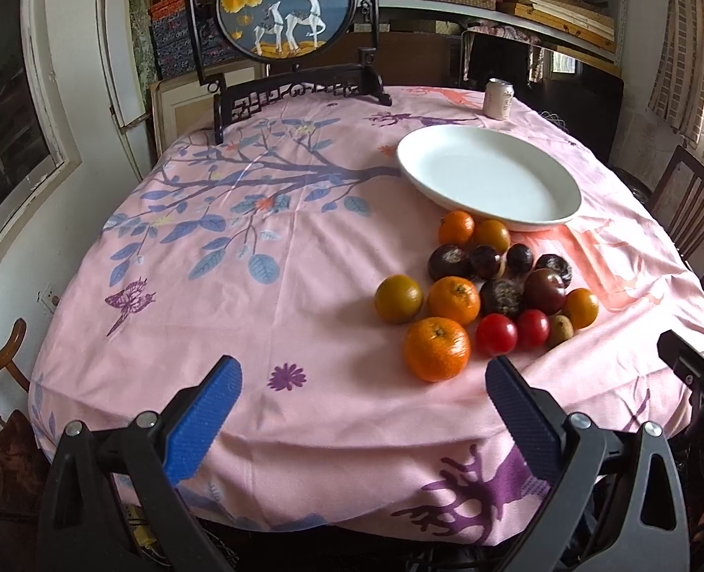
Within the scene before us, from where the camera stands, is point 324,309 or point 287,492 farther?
point 324,309

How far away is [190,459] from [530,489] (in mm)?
190

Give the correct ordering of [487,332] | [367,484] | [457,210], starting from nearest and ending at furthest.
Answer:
[367,484]
[487,332]
[457,210]

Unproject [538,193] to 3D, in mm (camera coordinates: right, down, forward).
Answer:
(253, -123, 337)

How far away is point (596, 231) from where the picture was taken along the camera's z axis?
0.957 ft

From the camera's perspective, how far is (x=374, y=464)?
150 millimetres

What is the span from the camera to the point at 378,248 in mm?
284

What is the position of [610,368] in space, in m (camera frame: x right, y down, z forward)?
(0.212, 0.072, 0.173)

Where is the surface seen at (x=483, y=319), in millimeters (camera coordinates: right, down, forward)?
(96, 25, 205)

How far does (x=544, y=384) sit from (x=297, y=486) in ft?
0.558

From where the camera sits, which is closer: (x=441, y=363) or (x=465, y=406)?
(x=465, y=406)

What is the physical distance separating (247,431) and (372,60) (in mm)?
731

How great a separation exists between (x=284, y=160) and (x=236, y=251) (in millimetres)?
197

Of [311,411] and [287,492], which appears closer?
[287,492]

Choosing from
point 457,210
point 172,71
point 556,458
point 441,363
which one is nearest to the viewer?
point 556,458

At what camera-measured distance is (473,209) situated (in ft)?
0.875

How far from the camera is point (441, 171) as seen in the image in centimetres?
36.5

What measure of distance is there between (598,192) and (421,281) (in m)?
0.370

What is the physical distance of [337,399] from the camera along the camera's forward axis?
190 mm

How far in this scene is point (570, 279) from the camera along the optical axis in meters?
0.231

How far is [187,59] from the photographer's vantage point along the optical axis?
1.036 m

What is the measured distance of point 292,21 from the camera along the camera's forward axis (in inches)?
16.69

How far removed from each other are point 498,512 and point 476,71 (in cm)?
142.6
